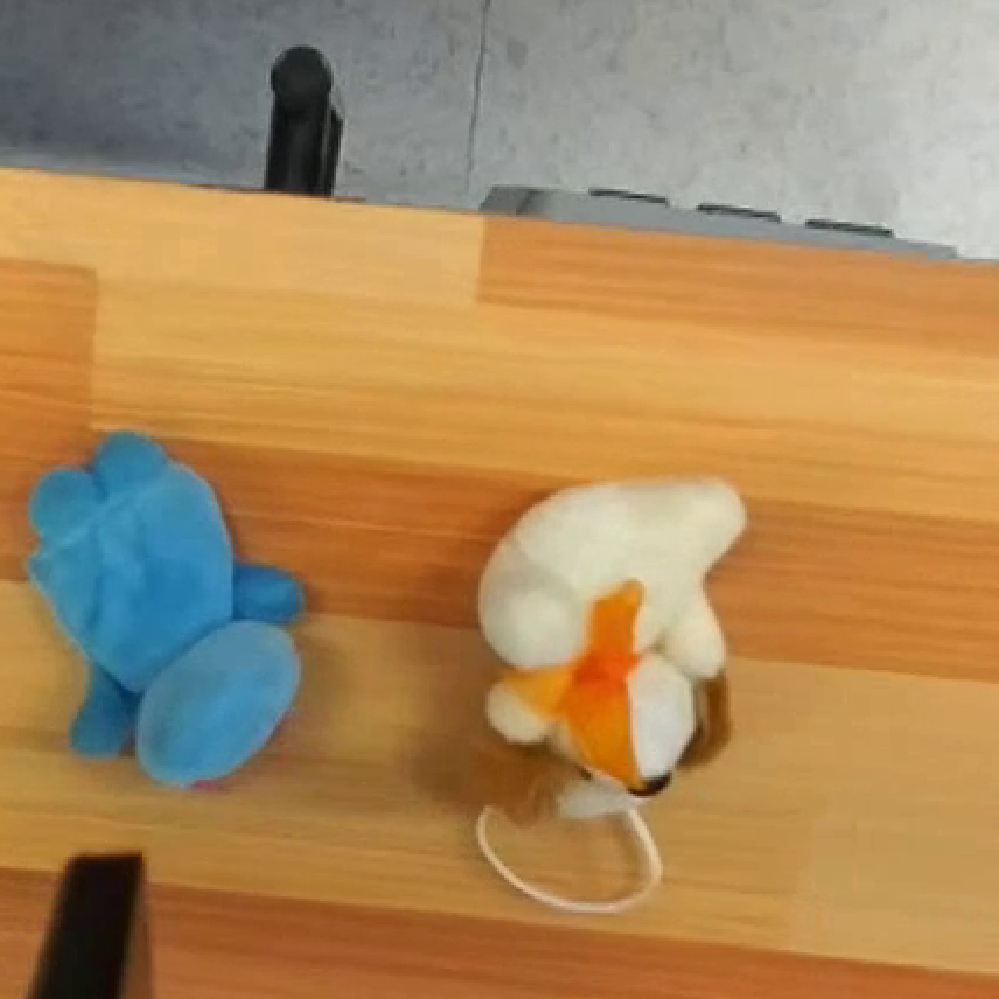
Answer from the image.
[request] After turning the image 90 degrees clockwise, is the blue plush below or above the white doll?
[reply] Above
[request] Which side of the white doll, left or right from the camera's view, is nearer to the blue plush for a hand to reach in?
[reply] Left
